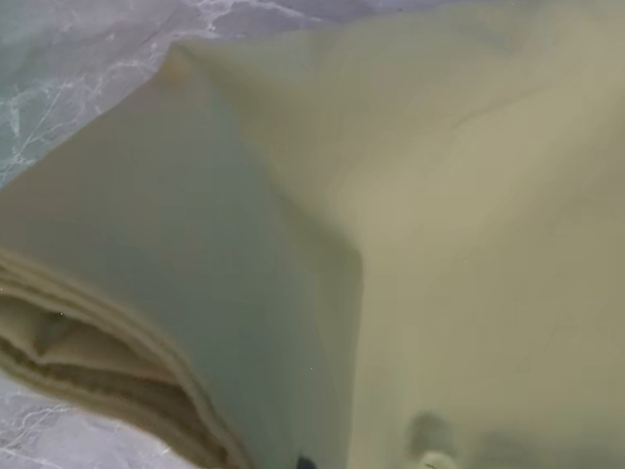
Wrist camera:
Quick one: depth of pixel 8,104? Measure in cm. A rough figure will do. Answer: Roughly 29 cm.
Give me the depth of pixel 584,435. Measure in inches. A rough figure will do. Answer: Roughly 10 in.
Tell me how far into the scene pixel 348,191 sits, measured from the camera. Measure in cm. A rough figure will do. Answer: Roughly 24 cm.
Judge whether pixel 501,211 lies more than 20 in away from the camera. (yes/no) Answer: No.
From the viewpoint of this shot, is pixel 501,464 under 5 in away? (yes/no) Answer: No.
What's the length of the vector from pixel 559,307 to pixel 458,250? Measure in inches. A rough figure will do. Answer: Roughly 2 in.
